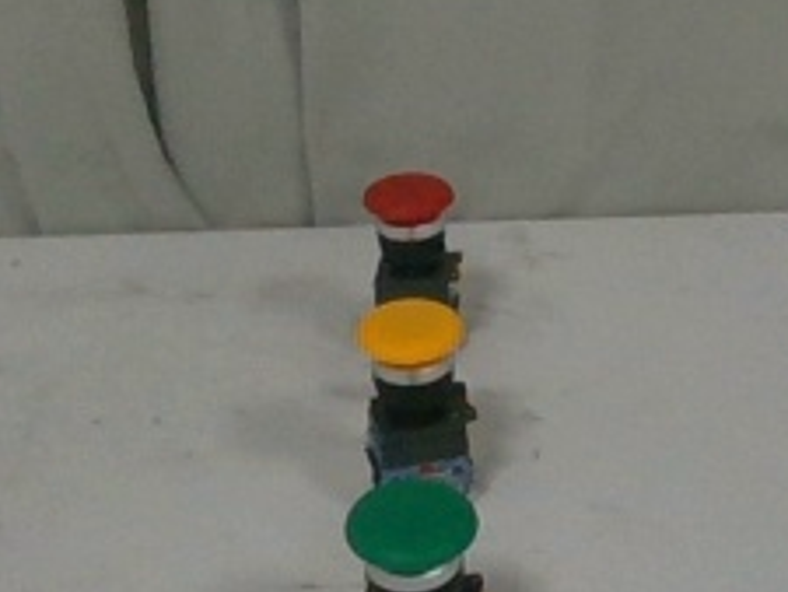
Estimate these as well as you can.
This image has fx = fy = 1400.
[request] How far is the green button at pixel (x=415, y=527) from where the picture was taken? [m]
[reply] Depth: 0.393 metres.
[request] Give your best guess for how wide the green button at pixel (x=415, y=527) is. [m]
[reply] Best guess: 0.036 metres.
[request] Farther one, the red button at pixel (x=408, y=201) or the yellow button at pixel (x=408, y=334)?
[reply] The red button is further.
